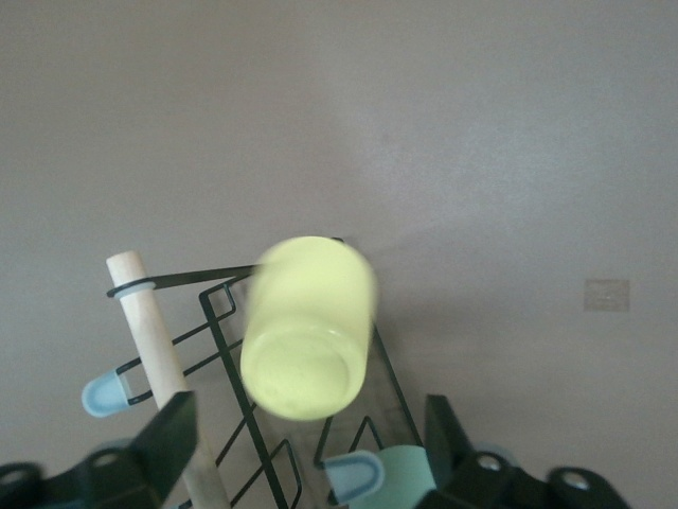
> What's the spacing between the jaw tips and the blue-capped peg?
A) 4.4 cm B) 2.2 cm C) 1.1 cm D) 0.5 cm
A
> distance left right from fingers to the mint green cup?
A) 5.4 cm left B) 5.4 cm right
B
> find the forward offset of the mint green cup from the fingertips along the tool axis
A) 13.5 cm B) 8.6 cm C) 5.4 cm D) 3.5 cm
B
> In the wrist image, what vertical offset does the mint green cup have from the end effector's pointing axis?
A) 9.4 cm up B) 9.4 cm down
B
